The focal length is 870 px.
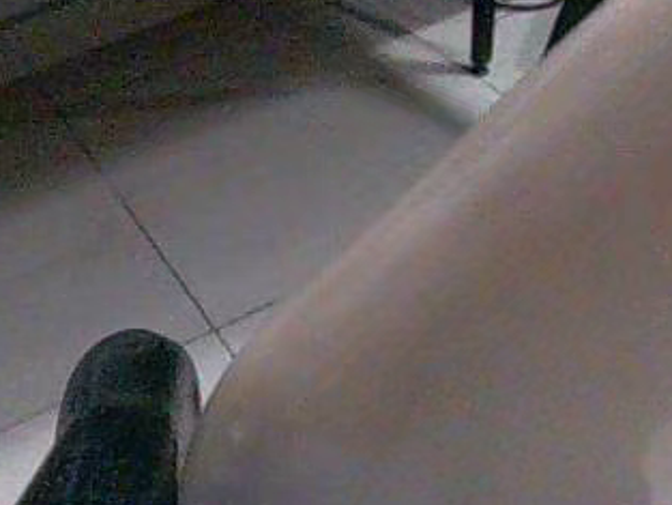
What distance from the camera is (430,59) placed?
4.091 ft

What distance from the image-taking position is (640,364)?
70 millimetres

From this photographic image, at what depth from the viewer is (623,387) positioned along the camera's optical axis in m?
0.071

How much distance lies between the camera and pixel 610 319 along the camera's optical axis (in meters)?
0.069

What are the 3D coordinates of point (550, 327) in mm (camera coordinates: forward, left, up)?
(70, -16, -6)

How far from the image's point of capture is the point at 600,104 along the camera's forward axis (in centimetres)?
7.1

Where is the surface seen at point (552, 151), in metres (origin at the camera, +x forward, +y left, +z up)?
(0.072, -0.016, 0.008)

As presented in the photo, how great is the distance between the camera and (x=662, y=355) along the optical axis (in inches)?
2.73

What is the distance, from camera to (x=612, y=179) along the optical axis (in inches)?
2.72

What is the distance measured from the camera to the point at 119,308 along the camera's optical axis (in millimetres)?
947

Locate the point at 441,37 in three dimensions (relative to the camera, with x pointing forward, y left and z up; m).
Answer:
(1.282, -0.142, 0.299)

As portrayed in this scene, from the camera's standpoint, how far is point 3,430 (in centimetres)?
83.7
